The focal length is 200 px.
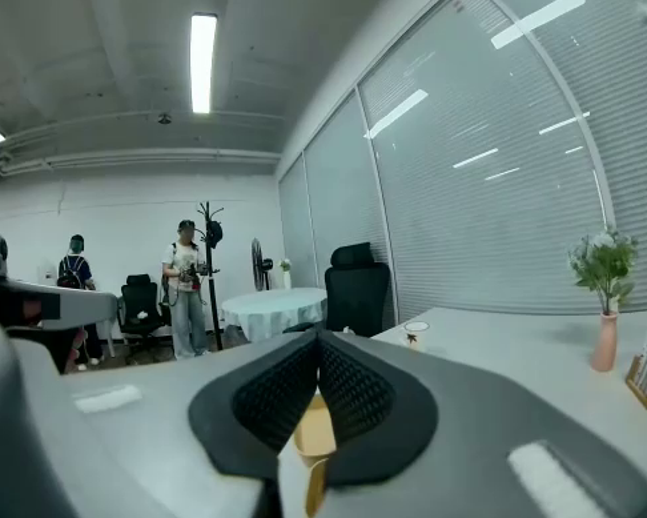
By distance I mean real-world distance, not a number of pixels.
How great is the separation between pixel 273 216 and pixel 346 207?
192.8cm

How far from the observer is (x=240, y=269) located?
2.979 meters

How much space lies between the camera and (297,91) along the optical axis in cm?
216.2

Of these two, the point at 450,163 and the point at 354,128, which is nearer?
the point at 450,163

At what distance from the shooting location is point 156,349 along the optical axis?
217.6 centimetres

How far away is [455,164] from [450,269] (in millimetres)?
523

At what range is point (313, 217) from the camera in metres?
2.198

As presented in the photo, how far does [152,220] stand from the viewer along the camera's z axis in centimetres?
248.8

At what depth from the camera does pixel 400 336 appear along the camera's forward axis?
0.758 meters

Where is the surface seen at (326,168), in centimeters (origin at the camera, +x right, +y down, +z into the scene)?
(3.6, -88.0, 182.8)

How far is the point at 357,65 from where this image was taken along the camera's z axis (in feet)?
3.870

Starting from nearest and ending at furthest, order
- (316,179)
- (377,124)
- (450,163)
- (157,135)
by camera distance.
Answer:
(450,163)
(377,124)
(316,179)
(157,135)

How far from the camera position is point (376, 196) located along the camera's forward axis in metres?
1.324

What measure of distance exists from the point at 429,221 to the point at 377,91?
3.276 ft

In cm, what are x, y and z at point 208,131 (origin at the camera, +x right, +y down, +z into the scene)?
(-194.5, -210.0, 265.9)

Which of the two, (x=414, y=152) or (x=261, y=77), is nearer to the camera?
(x=414, y=152)

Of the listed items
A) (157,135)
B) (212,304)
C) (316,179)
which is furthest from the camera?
(157,135)

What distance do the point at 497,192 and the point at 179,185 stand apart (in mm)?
3775

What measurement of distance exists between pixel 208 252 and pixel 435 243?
1.921 meters

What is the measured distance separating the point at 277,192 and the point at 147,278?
8.211 feet

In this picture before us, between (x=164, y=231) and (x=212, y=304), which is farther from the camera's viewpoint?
(x=164, y=231)

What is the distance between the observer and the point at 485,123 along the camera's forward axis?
62.7 centimetres

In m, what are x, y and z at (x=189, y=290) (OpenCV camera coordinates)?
(-1.436, 0.379, 1.940)
